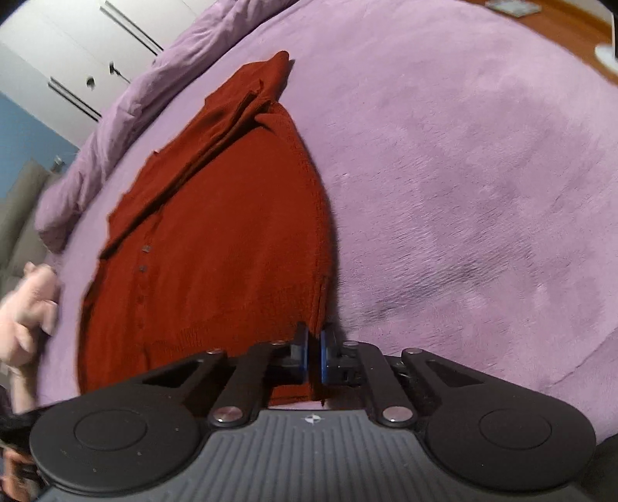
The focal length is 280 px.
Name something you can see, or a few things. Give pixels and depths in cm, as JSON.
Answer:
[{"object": "purple pillow roll", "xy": [115, 115], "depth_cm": 76.2}]

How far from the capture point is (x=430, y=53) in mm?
180

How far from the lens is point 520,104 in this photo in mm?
118

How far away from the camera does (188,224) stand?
28.0 centimetres

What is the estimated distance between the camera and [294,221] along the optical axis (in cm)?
18.4

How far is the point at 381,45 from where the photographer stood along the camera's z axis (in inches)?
9.08

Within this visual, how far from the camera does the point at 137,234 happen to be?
0.369m

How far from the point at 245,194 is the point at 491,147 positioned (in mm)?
192

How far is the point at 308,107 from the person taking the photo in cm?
24.7

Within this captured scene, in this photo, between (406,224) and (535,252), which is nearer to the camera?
(535,252)

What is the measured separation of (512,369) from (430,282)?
5.8 centimetres

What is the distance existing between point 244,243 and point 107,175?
42.38 inches

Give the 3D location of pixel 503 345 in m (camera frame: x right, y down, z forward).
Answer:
(0.083, 0.036, 0.101)

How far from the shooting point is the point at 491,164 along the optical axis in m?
0.123

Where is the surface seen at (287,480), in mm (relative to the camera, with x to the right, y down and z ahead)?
(-4, 37, 38)

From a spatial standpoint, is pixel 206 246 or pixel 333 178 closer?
pixel 333 178

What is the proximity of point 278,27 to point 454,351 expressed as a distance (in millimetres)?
698
